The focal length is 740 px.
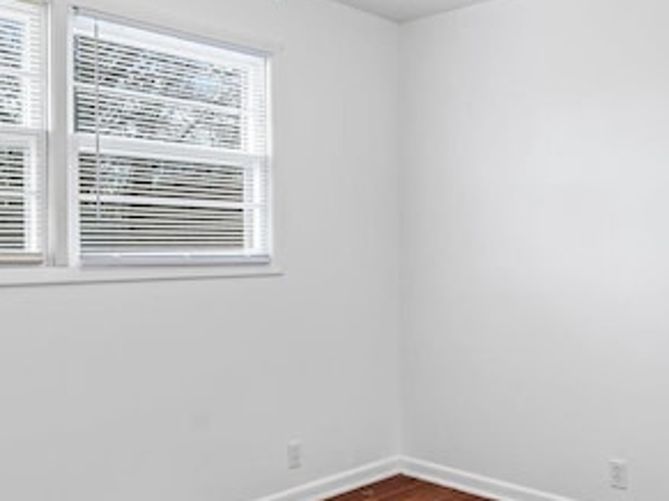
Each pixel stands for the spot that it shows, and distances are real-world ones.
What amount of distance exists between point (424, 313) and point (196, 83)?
5.61ft

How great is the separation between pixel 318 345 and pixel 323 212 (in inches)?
27.0

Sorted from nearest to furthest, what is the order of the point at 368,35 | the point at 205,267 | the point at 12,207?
the point at 12,207 → the point at 205,267 → the point at 368,35

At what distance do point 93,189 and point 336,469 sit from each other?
1893 millimetres

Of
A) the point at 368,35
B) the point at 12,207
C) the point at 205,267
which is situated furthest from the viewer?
the point at 368,35

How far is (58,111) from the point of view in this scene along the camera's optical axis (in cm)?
292

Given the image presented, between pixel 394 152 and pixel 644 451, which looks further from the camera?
pixel 394 152

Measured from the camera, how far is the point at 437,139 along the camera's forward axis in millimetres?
3989

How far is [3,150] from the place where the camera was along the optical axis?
2810 mm

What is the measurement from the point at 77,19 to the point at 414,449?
274 centimetres

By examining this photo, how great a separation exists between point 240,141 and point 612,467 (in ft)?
7.53

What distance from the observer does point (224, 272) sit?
3.40 metres

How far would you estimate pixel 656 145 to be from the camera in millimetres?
3113

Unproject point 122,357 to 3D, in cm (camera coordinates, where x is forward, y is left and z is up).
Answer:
(308, 85, -44)

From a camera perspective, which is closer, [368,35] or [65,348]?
[65,348]

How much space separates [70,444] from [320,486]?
135cm

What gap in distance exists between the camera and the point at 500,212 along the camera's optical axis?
3.70 m

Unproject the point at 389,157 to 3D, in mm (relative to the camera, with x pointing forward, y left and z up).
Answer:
(4136, -319, 523)

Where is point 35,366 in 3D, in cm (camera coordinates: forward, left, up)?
(284, 110, -43)

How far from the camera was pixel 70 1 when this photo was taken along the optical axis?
2924 millimetres

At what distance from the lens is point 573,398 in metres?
3.40

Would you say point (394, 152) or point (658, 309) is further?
point (394, 152)

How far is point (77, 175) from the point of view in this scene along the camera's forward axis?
2982 millimetres
